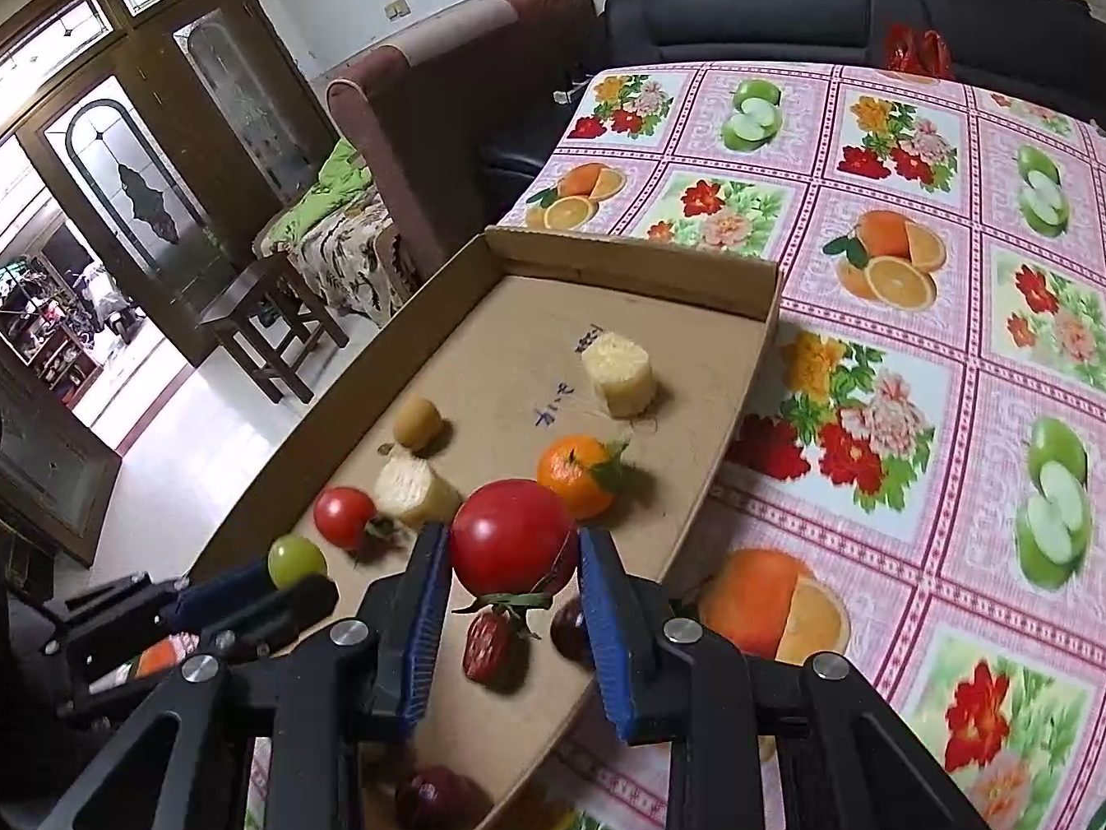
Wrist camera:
[request] In a nearest-first ordering of the dark fruit @ [568, 629] and the red tomato @ [513, 529] by distance from the camera, would placing the red tomato @ [513, 529] second be correct or wrong?
[reply] Wrong.
[request] If a depth image from this camera shows near things brighter, would the red tomato @ [513, 529] appear darker than the dark fruit @ [568, 629]?
[reply] No.
